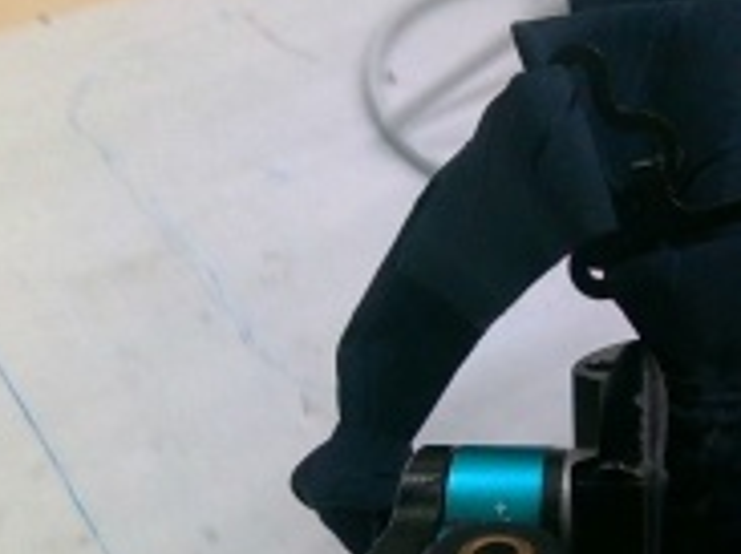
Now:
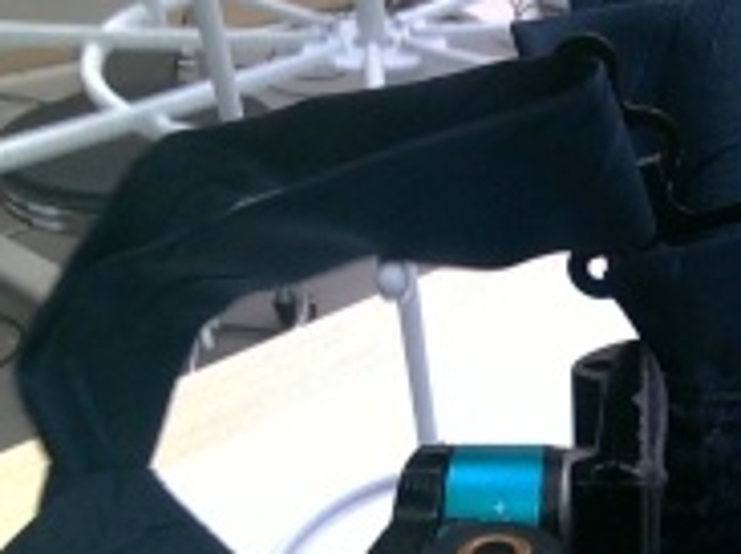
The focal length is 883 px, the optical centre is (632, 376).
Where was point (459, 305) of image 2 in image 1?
out of view
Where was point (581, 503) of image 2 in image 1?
on the gripper
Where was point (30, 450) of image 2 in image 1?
out of view
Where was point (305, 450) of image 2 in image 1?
out of view
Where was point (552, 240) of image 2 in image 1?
on the gripper
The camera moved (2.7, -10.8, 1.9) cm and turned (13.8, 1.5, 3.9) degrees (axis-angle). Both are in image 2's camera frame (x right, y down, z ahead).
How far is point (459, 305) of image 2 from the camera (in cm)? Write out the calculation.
Same point in image 1: out of view, so can't triangulate
Depth by eye ≈ 45.2 cm
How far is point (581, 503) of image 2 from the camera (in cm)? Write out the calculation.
Same point in image 1: it moves with the camera, so can't triangulate
Depth by eye ≈ 7.9 cm
